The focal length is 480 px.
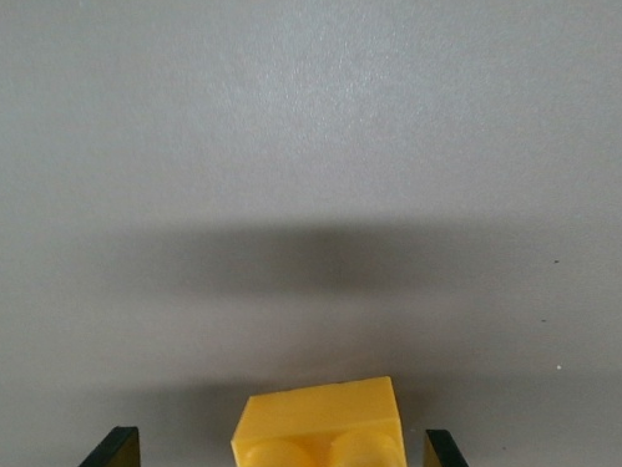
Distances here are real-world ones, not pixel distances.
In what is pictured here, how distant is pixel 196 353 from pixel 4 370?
0.284 ft

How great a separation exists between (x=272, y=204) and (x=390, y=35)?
0.260 feet

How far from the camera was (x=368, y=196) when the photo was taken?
7.67 inches

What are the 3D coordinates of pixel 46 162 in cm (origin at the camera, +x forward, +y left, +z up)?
(19.8, 10.8, 2.9)

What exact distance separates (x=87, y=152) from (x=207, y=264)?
0.066 m

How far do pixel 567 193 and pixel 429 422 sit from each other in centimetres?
11.2

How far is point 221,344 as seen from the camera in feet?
0.671

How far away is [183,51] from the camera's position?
0.626 ft

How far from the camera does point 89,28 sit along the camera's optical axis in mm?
191

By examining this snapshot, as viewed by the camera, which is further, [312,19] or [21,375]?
[21,375]

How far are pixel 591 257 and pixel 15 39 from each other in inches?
9.66

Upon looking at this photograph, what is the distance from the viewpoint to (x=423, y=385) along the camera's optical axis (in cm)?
20.4

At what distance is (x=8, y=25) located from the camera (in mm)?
192

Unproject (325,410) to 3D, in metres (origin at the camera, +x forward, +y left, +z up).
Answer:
(0.185, -0.006, -0.069)

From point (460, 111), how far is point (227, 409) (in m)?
0.158

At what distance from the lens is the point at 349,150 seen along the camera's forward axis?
0.193 metres

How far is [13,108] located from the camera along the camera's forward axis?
0.196m

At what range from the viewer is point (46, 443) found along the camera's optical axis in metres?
0.213

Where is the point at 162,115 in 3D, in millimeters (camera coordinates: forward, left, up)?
(194, 59, 47)
